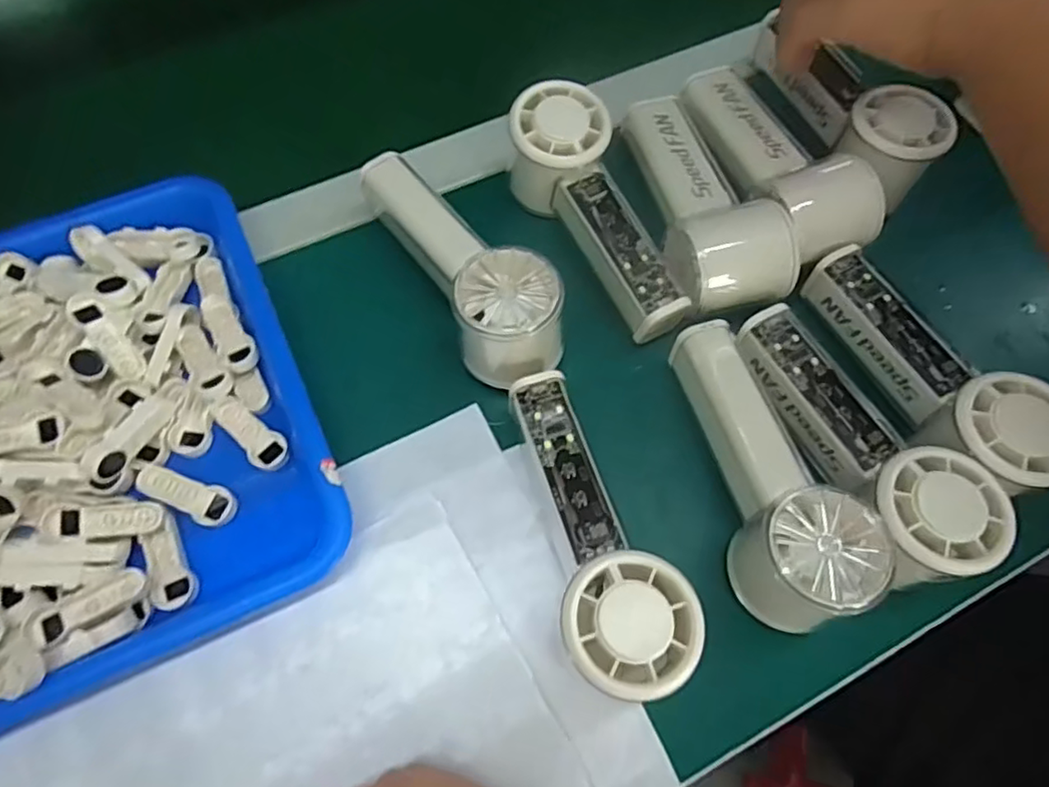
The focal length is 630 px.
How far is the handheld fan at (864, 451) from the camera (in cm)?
31.9
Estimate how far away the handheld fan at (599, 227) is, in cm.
37.4
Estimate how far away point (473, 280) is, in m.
0.328
